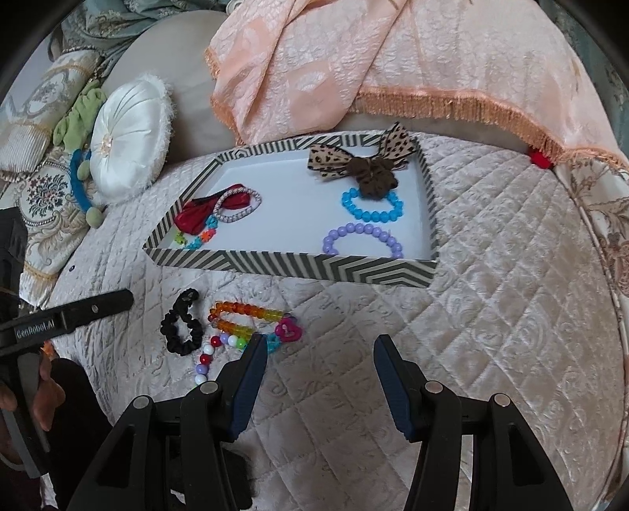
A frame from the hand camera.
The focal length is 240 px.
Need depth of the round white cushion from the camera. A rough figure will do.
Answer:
39 centimeters.
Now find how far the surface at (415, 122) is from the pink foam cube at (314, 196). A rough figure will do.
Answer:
No pink foam cube in this image.
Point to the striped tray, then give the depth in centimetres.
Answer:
(291, 264), 20 centimeters
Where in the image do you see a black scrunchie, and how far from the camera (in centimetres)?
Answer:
(181, 328), 21 centimeters
